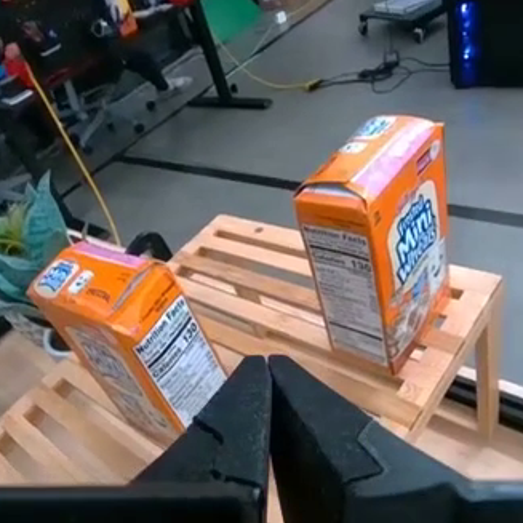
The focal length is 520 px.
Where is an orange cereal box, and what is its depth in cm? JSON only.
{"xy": [370, 200], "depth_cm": 22.5}
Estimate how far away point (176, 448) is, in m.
0.066
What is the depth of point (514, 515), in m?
0.034
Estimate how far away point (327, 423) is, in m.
0.074
